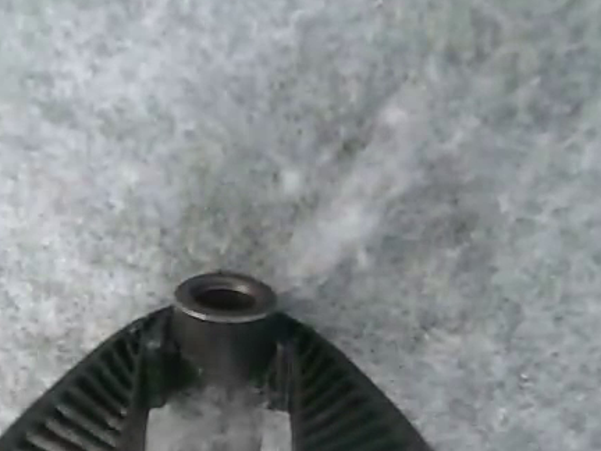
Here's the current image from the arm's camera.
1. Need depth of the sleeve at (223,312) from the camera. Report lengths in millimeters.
approx. 105 mm
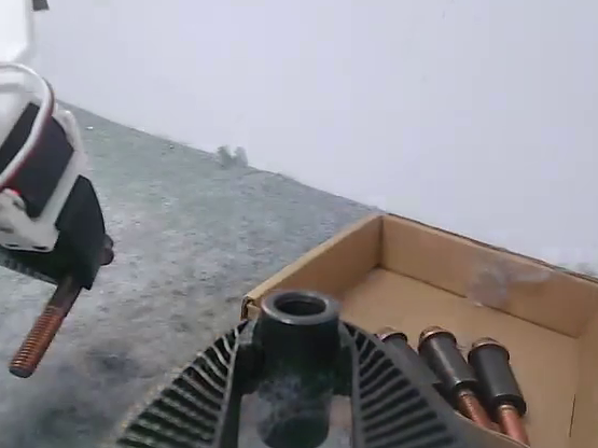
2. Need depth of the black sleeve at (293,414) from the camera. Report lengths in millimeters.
approx. 112 mm
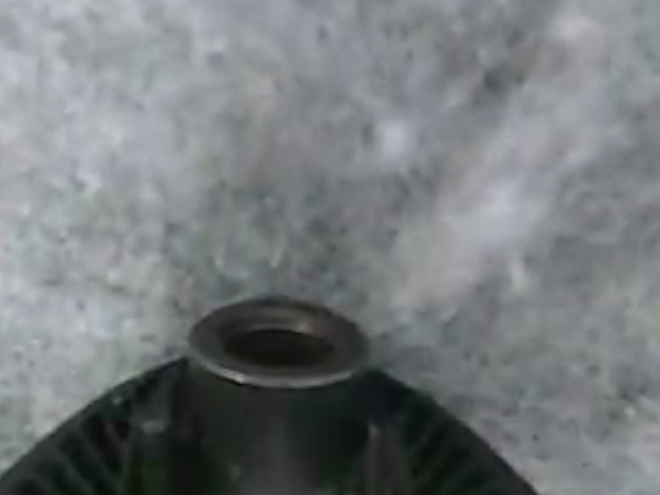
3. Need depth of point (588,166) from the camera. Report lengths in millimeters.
approx. 110 mm
